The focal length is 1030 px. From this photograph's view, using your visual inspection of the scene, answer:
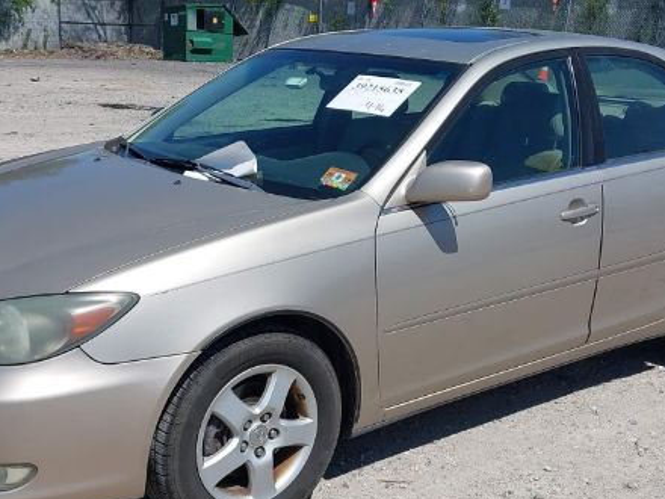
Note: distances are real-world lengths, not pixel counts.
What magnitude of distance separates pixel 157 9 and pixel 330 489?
37618 millimetres

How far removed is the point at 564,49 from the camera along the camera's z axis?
4.56m

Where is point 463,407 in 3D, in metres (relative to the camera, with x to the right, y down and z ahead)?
(0.60, 0.73, 4.73)

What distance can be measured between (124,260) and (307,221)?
65cm

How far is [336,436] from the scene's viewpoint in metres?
3.61

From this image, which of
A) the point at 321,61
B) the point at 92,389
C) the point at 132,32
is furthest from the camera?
the point at 132,32

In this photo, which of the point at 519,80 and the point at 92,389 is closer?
the point at 92,389

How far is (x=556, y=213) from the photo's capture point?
4196mm

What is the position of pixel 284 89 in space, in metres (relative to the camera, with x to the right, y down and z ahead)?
(-0.21, -0.71, 4.67)

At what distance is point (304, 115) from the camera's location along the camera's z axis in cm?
445

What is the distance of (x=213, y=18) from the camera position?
3366 centimetres

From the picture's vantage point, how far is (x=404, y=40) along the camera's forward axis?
4689mm

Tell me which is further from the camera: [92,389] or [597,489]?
[597,489]

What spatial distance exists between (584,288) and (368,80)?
126 cm

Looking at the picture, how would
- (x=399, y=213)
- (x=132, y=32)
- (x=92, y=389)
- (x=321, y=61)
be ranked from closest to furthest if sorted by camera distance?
(x=92, y=389), (x=399, y=213), (x=321, y=61), (x=132, y=32)

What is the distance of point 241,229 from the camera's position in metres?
3.40

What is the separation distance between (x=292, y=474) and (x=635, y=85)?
2.53 m

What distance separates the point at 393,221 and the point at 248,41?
33989mm

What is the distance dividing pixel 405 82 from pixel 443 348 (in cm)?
111

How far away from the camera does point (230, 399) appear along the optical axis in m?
3.30

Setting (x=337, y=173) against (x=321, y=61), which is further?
(x=321, y=61)

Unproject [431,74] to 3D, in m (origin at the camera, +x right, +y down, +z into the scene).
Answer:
(0.40, -0.70, 4.21)

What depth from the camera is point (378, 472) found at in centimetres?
404
